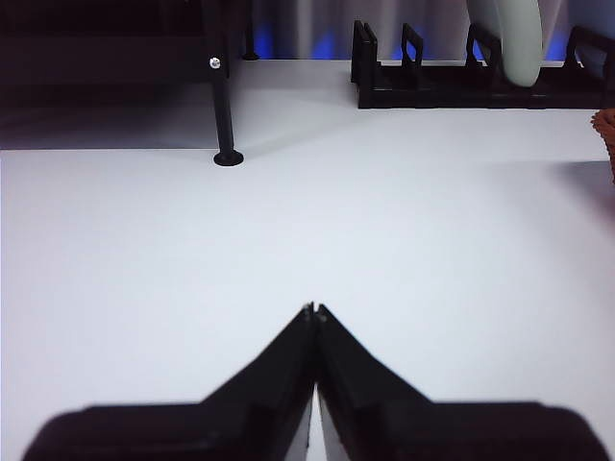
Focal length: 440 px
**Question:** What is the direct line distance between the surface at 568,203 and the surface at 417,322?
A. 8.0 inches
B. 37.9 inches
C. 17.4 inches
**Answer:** A.

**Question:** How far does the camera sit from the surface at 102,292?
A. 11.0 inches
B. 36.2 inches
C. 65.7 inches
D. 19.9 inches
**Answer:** A.

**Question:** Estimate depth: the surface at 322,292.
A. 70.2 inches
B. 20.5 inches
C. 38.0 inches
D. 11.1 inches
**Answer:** D.

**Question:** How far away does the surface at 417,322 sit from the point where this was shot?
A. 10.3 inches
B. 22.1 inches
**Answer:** A.

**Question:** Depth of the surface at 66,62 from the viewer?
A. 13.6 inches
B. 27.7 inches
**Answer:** A.

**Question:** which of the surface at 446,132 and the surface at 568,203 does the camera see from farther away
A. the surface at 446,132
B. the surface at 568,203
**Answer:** A.

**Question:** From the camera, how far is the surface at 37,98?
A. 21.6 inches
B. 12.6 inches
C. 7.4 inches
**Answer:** A.

